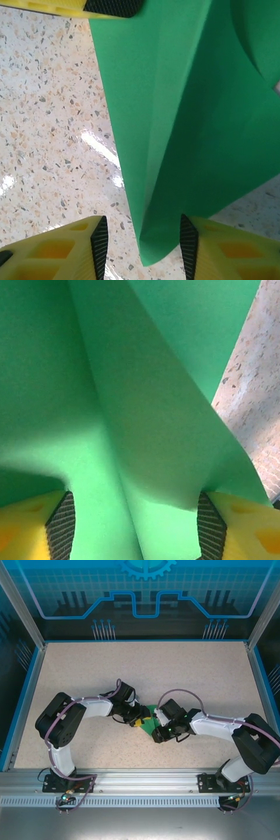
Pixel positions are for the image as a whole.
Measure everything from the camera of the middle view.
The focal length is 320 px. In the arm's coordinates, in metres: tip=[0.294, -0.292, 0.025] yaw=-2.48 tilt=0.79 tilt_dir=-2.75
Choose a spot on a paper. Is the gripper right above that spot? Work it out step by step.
Paper: at (34, 358)
Where the gripper would land: (106, 478)
Offset right in the picture: about -0.013 m
Offset up in the picture: about 0.050 m
Picture right, in the arm's axes = (cos(yaw), sin(yaw)) = (cos(-2.48), sin(-2.48)) = (-0.789, -0.614)
Picture up, in the arm's axes = (-sin(yaw), cos(yaw)) = (0.614, -0.789)
Move = offset right * picture right + offset up * picture up = -0.013 * (-0.789, -0.614) + 0.050 * (0.614, -0.789) = (0.041, -0.031) m
Goal = tip + move = (0.294, -0.292) + (0.041, -0.031) = (0.335, -0.323) m
Length of the move = sqrt(0.041^2 + (-0.031)^2) = 0.051 m
Lined up (within 0.02 m)? 0.051 >= 0.02, so no
